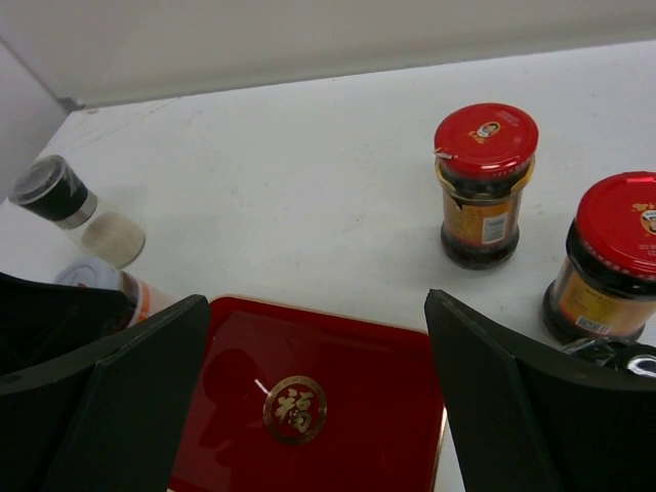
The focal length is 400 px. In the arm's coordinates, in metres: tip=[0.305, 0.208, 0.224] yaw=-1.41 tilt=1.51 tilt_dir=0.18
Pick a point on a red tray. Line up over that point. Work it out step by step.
Red tray: pixel (356, 424)
Where the gripper would land: (397, 426)
Gap right in the picture ≈ -0.032 m
Gap up in the picture ≈ 0.003 m
Picture right, in the arm's axes = (cos(yaw), sin(yaw)) = (cos(-1.41), sin(-1.41)) = (0.160, -0.987)
Picture up, in the arm's axes = (-sin(yaw), cos(yaw)) = (0.987, 0.160)
Move = gap right · picture right + gap up · picture up = -0.032 · (0.160, -0.987) + 0.003 · (0.987, 0.160) = (-0.002, 0.032) m
Goal = tip + move = (0.305, 0.208) + (-0.002, 0.032) = (0.303, 0.240) m
Distance to move = √((-0.002)² + 0.032²) = 0.032 m
Lined up to begin with (within 0.02 m)? 0.032 ≥ 0.02, so no
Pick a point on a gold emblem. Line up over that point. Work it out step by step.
Gold emblem: pixel (294, 405)
Where the gripper would land: (397, 426)
Gap right in the picture ≈ -0.084 m
Gap up in the picture ≈ 0.022 m
Picture right, in the arm's axes = (cos(yaw), sin(yaw)) = (cos(-1.41), sin(-1.41)) = (0.160, -0.987)
Picture up, in the arm's axes = (-sin(yaw), cos(yaw)) = (0.987, 0.160)
Move = gap right · picture right + gap up · picture up = -0.084 · (0.160, -0.987) + 0.022 · (0.987, 0.160) = (0.008, 0.086) m
Goal = tip + move = (0.305, 0.208) + (0.008, 0.086) = (0.313, 0.294) m
Distance to move = √(0.008² + 0.086²) = 0.086 m
Lined up to begin with (within 0.02 m)? 0.086 ≥ 0.02, so no
